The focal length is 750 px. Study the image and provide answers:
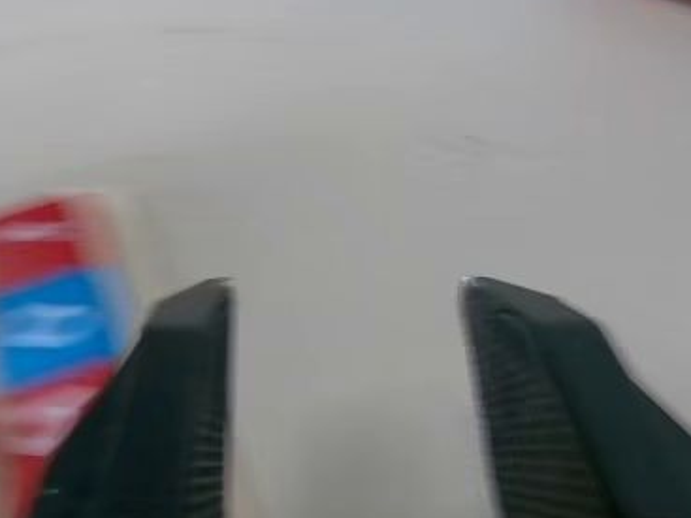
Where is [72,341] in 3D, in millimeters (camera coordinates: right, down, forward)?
(-62, 19, 166)

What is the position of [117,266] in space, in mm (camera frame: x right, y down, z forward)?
(-60, 2, 191)

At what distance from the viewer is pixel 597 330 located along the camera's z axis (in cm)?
7.9

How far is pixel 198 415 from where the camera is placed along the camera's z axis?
6.7cm

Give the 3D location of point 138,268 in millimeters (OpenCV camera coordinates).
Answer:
(-54, 3, 191)

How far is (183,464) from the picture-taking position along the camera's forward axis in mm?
62

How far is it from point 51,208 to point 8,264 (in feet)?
0.073

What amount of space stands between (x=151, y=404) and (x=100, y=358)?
103 millimetres

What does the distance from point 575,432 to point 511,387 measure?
0.051 feet

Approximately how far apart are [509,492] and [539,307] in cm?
2.1

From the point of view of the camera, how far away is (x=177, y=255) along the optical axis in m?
0.193

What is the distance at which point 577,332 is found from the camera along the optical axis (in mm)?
79

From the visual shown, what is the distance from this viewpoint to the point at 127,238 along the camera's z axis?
0.199 m

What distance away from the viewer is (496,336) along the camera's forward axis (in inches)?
3.44

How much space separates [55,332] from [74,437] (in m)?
0.111

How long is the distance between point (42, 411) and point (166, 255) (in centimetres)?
5.5

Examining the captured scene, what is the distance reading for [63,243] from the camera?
0.617 feet

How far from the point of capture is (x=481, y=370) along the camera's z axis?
0.094m
